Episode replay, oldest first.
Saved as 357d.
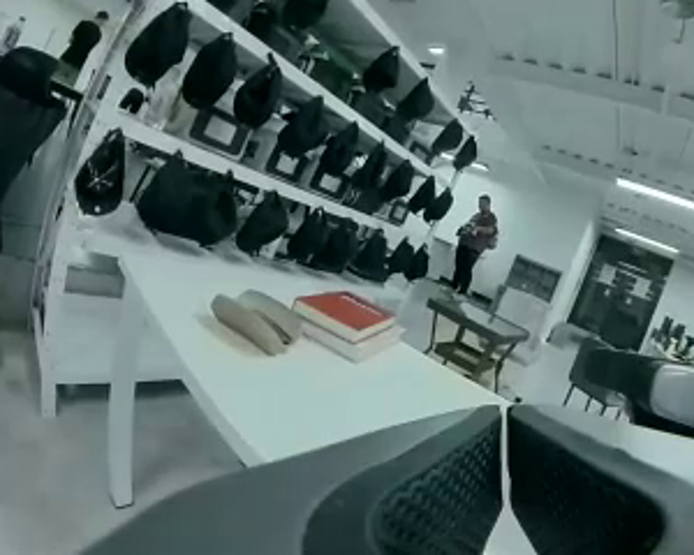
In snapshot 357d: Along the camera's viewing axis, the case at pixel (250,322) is 27 inches out.
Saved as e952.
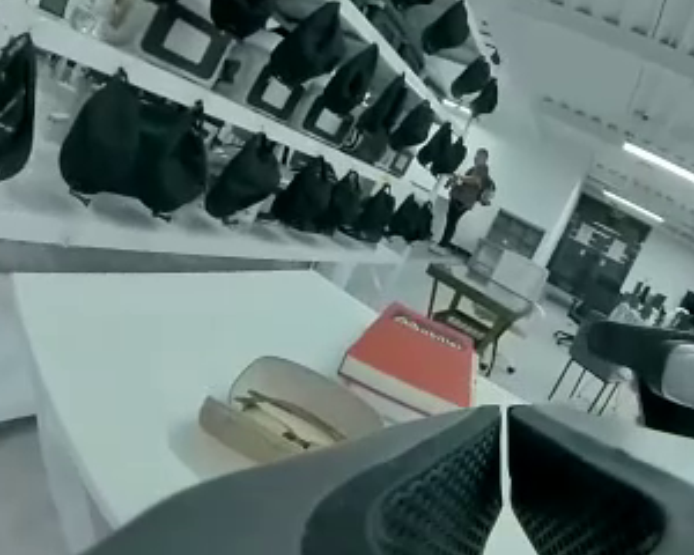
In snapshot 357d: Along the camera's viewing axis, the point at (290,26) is 45 inches out.
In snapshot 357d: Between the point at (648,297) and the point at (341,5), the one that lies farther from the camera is the point at (648,297).
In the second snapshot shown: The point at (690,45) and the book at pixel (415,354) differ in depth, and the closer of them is the book at pixel (415,354).
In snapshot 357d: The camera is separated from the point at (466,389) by 32 inches.
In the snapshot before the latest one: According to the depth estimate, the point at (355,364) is 31 inches from the camera.
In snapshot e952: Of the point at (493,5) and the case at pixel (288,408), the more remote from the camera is the point at (493,5).
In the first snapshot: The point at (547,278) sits 153 inches from the camera.
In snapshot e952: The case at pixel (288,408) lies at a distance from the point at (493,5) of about 119 inches.
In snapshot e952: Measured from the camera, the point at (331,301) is 30 inches away.
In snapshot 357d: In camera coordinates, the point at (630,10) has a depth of 49 inches.
